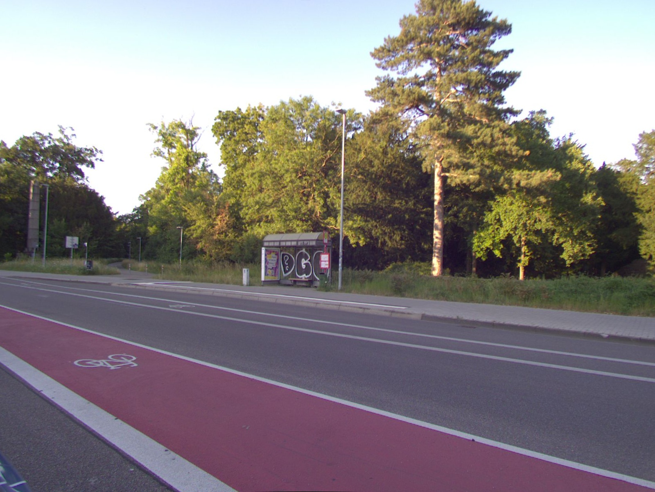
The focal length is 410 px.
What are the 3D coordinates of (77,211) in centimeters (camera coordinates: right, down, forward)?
(-3614, -488, 5748)

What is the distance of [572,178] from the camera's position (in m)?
38.0

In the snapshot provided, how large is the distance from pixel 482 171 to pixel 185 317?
90.5 ft

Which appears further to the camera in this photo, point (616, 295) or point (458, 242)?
point (458, 242)

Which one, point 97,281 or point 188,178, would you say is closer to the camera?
point 97,281

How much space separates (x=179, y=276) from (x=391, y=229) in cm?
2443

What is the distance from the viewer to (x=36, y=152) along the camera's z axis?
56651mm

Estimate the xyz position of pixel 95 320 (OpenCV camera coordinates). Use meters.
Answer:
(-5.76, 1.80, 9.87)

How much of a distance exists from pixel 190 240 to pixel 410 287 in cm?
3080

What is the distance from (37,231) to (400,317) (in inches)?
2380

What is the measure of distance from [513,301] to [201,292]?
13069 mm

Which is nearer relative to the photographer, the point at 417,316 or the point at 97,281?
the point at 417,316

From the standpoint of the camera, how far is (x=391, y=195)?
46.2 m

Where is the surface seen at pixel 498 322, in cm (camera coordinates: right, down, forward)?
(444, 194, 1085)

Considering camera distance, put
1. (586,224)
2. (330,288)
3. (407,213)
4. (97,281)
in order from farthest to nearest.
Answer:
(407,213) > (586,224) > (97,281) > (330,288)

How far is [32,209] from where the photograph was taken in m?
54.8

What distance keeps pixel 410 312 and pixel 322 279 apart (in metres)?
8.09

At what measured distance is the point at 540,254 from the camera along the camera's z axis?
51987 millimetres

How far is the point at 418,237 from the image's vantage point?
47.3 meters

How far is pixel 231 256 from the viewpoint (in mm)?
38244

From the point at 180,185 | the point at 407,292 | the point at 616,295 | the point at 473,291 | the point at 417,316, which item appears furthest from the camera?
the point at 180,185

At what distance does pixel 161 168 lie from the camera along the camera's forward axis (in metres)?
60.8

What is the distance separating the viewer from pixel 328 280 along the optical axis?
821 inches
